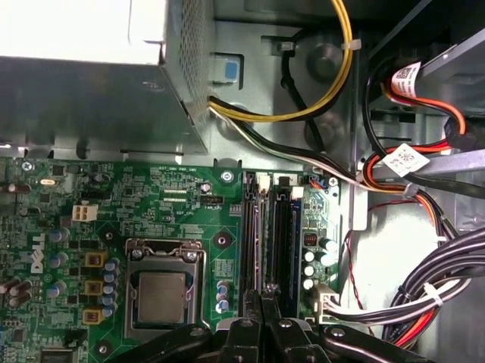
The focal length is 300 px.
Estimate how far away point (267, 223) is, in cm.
19.6
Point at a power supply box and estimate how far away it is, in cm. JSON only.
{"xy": [92, 84], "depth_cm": 7.6}
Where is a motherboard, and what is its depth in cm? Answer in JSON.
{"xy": [137, 205], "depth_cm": 20.1}
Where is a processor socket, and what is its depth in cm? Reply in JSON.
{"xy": [163, 290], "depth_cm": 19.4}
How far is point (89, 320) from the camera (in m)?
0.195
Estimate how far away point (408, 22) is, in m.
0.165
